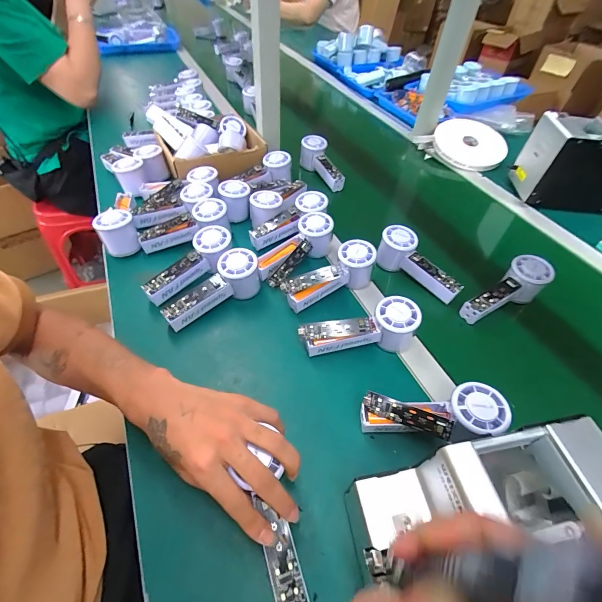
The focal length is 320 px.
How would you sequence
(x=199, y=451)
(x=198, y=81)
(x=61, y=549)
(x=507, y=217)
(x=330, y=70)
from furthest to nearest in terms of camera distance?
(x=330, y=70)
(x=198, y=81)
(x=507, y=217)
(x=61, y=549)
(x=199, y=451)

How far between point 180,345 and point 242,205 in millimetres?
285

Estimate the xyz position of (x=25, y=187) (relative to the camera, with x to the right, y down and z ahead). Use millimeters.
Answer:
(-937, -385, 1098)

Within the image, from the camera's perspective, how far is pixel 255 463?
0.279 metres

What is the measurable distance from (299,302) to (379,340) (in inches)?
4.91

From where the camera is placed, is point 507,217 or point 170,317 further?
point 507,217

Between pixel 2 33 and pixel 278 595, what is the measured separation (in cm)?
121.1

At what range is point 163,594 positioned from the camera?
0.283m

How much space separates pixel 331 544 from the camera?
304mm

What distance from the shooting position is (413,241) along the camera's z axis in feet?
1.711

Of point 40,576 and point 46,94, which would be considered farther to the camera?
point 46,94

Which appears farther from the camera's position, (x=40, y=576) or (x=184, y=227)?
(x=184, y=227)

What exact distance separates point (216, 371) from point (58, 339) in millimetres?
186

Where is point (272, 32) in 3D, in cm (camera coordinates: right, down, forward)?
(-5.3, -50.0, 60.3)

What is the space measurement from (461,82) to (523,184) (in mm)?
507

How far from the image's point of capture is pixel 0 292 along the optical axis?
32.4cm

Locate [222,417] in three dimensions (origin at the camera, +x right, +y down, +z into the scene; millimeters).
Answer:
(-72, 106, 295)

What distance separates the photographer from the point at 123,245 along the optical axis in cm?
53.8

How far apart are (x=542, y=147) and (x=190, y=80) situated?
3.295 ft

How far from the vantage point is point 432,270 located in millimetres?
515

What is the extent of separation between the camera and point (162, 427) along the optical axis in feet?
0.958

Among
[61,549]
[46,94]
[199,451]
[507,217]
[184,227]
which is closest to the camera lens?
[199,451]

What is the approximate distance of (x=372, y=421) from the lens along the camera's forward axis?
0.360 meters
